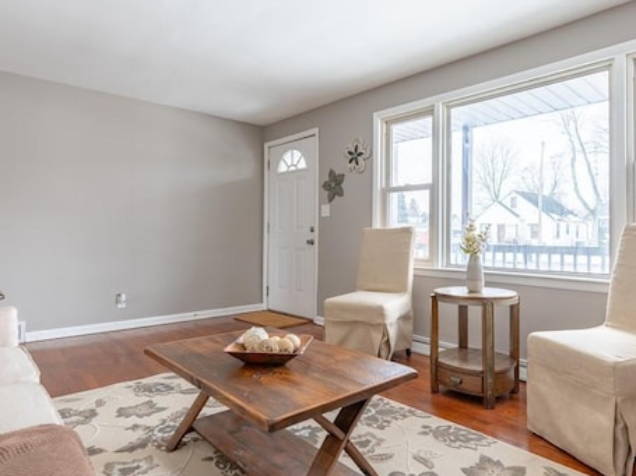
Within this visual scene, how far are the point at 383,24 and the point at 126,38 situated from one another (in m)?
1.79

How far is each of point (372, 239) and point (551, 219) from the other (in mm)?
1379

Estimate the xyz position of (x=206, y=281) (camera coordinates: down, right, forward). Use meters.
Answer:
(0.48, -1.25, 4.92)

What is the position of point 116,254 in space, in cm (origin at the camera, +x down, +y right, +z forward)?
(16, -197, 432)

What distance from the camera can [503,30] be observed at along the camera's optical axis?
275 centimetres

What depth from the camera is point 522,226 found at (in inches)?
116

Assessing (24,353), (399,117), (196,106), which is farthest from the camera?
(196,106)

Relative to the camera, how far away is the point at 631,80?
2402 millimetres

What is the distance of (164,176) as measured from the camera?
460 cm

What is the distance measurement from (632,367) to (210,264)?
413cm

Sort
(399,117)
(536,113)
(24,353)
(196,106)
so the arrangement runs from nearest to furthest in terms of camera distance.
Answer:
(24,353), (536,113), (399,117), (196,106)

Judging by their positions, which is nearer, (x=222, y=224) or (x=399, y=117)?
(x=399, y=117)

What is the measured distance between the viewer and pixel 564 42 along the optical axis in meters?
2.67

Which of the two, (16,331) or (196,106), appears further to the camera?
(196,106)

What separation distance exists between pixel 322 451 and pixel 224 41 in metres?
2.74

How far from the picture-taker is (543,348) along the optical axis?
6.40 feet

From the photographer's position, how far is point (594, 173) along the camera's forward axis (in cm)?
259

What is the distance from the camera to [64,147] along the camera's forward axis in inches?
158

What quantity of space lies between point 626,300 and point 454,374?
3.23ft

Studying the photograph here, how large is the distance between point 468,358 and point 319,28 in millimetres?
2354

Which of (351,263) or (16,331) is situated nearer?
(16,331)

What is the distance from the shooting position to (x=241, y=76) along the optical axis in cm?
370

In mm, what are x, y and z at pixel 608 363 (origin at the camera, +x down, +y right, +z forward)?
(491, 1139, 1647)
